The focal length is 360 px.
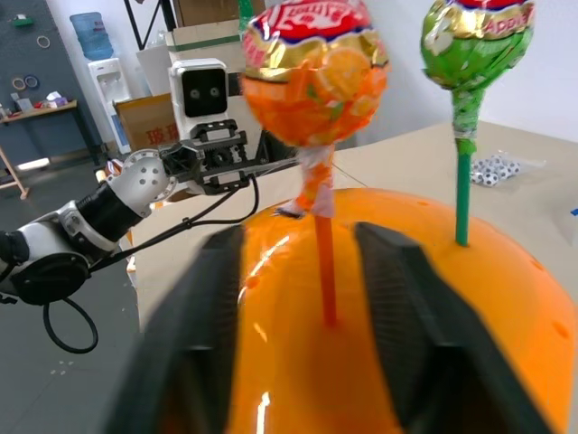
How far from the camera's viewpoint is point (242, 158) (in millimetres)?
312

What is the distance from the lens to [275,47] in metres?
0.09

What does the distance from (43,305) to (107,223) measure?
0.303 ft

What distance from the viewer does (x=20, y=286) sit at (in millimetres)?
303

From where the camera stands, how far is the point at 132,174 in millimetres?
343

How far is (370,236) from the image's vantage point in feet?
0.31

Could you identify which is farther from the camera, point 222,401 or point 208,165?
point 208,165

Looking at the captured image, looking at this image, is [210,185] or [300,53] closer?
[300,53]

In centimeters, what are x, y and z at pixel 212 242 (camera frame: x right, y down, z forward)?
(-1.8, 0.7, 8.9)

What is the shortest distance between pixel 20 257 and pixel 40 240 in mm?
21

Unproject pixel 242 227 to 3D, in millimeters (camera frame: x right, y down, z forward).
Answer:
(-12, 3, 106)

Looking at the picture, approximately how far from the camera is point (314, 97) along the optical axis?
3.55 inches

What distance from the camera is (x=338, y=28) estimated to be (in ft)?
0.30

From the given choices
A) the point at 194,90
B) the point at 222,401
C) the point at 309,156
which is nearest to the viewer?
the point at 222,401

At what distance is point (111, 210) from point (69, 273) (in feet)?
0.22

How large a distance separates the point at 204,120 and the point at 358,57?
23.7cm

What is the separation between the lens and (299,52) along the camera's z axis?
0.09m

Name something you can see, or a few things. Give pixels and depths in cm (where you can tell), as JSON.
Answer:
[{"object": "green lollipop", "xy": [472, 42]}, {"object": "orange stick", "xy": [328, 276], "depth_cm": 12.5}]
